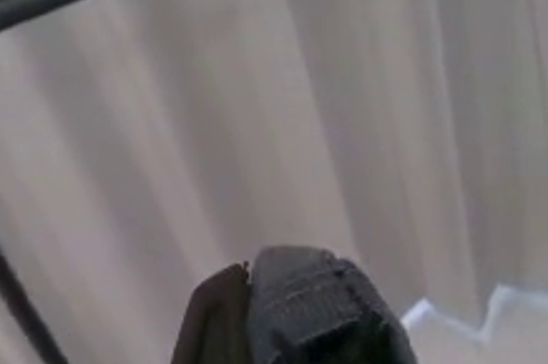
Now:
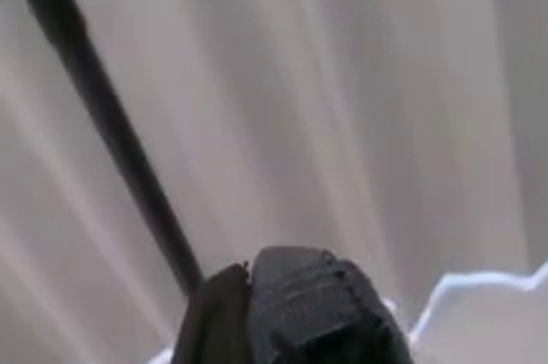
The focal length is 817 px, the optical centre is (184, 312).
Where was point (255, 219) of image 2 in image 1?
[130, 301]
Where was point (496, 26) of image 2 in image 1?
[319, 118]
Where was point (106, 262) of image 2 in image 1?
out of view
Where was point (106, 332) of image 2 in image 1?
out of view
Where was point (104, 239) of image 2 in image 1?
out of view
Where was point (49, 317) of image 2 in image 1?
out of view
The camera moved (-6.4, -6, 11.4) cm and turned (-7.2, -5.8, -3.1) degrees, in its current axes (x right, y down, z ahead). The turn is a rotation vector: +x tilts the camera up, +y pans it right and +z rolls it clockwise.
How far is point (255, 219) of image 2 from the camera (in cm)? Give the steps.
In image 1: (130, 301)
Lens distortion: small
Corrected for the turn = (130, 301) rotated by (7.2, 5.8, 3.1) degrees = (216, 197)
Disparity in x = 216 - 255 = -39 px
Pixels from centre = 216 - 184 = 32 px
Depth = (focal length * move right - pixels from centre * move ahead) / disparity = (817 * (-6.4) - 32 * 11.4) / (-39) = (-5228.8 - 364.8) / (-39) = -5593.6 / (-39) = 143.4 cm
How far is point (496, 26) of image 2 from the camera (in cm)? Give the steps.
In image 1: (319, 118)
Lens distortion: small
Corrected for the turn = (319, 118) rotated by (7.2, 5.8, 3.1) degrees = (427, 10)
Disparity in x = 427 - 496 = -69 px
Pixels from centre = 427 - 184 = 243 px
Depth = (focal length * move right - pixels from centre * move ahead) / disparity = (817 * (-6.4) - 243 * 11.4) / (-69) = (-5228.8 - 2770.2) / (-69) = -7999 / (-69) = 115.9 cm
